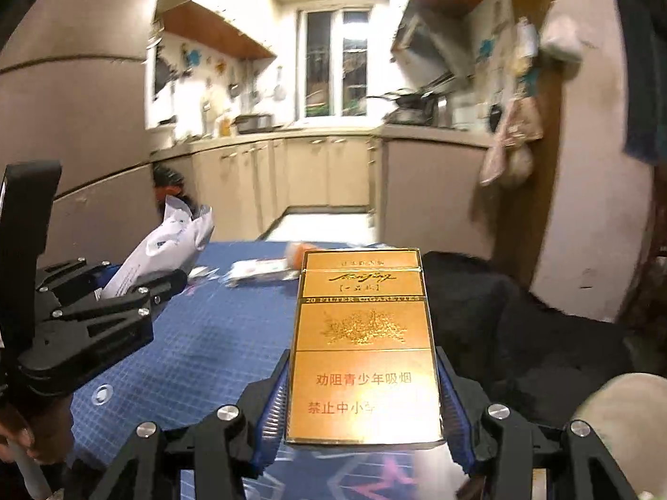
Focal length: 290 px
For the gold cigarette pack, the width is 5.3 cm.
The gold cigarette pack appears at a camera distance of 10.4 cm.
